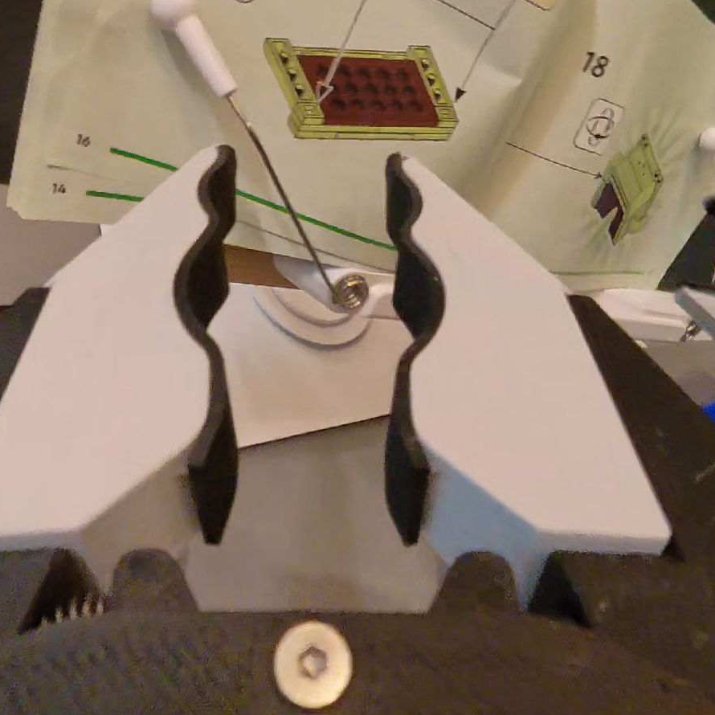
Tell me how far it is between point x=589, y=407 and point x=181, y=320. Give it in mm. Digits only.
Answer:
53
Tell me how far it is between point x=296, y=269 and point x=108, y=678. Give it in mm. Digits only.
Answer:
123
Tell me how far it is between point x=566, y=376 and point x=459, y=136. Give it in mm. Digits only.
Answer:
101
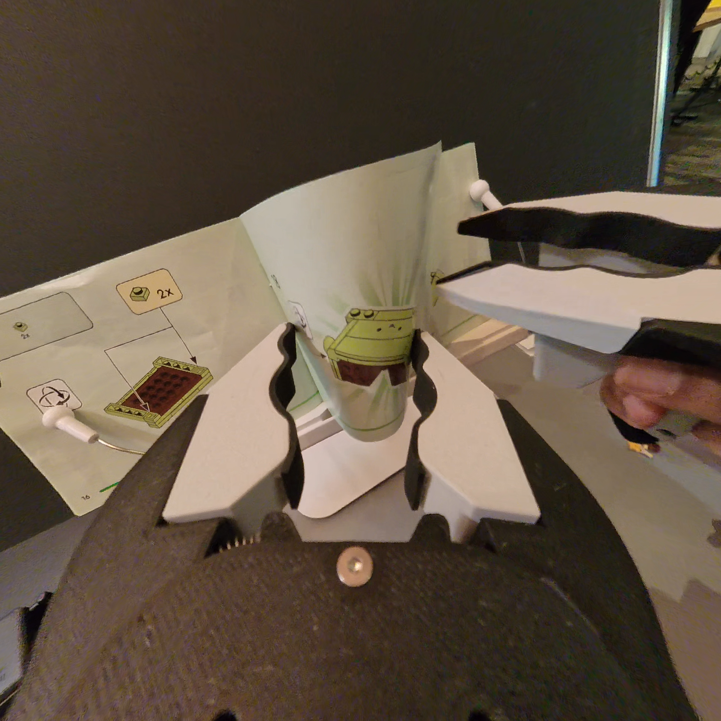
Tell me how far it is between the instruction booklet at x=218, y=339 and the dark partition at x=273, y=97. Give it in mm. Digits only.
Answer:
109
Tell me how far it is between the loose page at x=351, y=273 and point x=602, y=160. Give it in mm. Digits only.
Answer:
210
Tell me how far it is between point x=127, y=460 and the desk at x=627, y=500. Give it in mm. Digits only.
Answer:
348
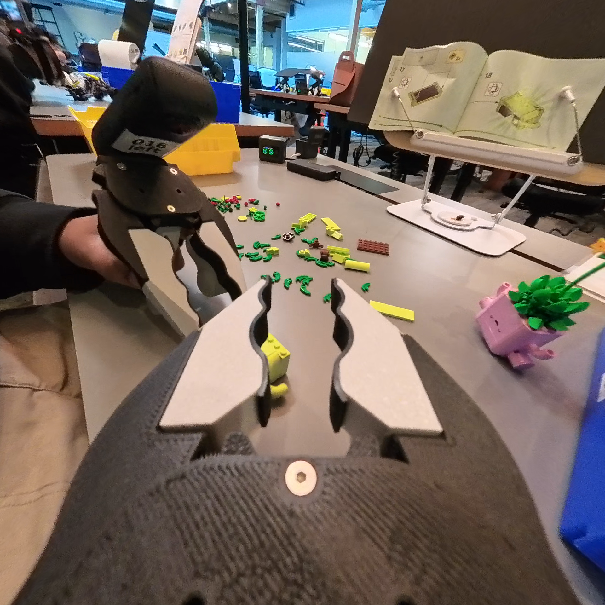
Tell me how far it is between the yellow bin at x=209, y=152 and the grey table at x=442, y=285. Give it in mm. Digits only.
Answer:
558
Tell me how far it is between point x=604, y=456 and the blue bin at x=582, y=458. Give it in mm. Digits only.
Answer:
25
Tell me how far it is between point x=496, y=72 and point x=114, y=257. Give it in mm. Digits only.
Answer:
522
